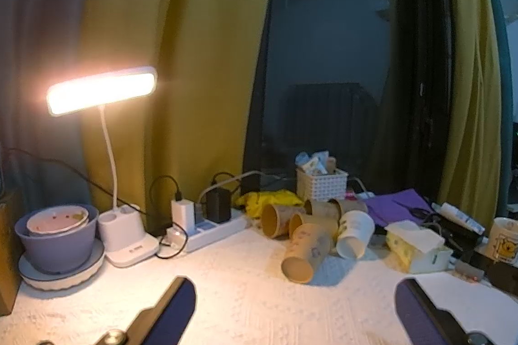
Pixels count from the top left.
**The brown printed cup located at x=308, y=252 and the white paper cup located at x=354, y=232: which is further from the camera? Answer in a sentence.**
Between the brown printed cup located at x=308, y=252 and the white paper cup located at x=354, y=232, the one lying at greater depth is the white paper cup.

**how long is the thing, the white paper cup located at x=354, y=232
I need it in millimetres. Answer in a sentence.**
End to end, the white paper cup located at x=354, y=232 spans about 97 millimetres.

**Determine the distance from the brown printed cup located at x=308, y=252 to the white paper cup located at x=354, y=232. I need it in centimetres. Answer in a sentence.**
A string stretched from the brown printed cup located at x=308, y=252 to the white paper cup located at x=354, y=232 would measure 11.2 centimetres.

